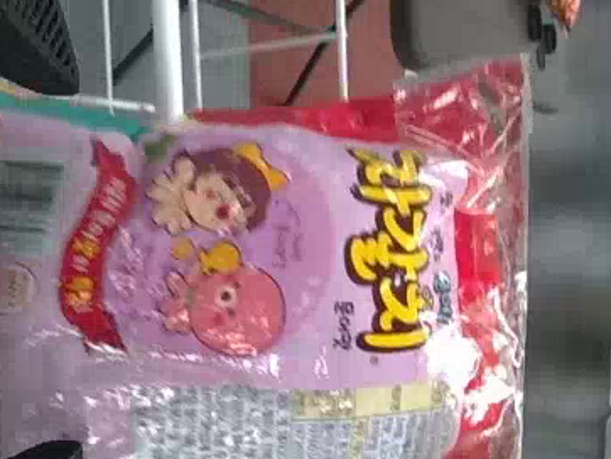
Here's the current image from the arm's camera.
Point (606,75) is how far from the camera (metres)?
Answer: 4.90 m
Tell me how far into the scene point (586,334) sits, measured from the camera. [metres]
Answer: 4.71 m
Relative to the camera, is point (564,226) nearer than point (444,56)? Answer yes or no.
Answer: no
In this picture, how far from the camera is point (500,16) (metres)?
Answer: 1.14 m
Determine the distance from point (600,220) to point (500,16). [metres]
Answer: 4.22 m
